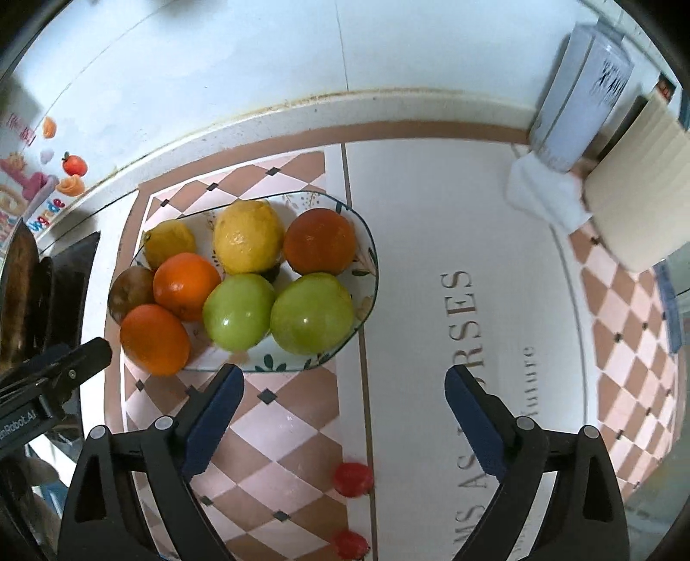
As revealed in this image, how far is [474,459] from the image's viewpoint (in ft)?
0.578

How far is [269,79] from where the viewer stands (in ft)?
0.726

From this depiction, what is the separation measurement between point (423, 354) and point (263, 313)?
0.130 metres

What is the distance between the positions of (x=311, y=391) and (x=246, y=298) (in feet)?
0.307

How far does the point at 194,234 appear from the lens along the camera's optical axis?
25.0 cm

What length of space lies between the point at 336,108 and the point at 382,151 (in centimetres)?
8.0

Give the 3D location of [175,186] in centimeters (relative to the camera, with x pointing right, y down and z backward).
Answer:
(-23.9, -15.2, -30.3)

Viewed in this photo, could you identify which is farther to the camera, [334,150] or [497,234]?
[334,150]

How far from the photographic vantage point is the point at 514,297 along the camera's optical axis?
21.2 centimetres

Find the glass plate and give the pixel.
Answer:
(367, 276)

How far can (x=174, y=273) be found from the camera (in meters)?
0.184

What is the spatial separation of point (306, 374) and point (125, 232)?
0.346 m

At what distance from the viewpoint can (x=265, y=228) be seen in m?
0.191

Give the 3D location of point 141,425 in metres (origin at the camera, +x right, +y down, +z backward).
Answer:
(-0.233, 0.153, -0.212)

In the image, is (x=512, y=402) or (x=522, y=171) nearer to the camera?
(x=512, y=402)

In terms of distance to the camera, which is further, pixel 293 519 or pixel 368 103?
pixel 368 103

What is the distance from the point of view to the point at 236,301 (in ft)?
0.579

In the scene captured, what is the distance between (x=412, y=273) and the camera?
0.752ft
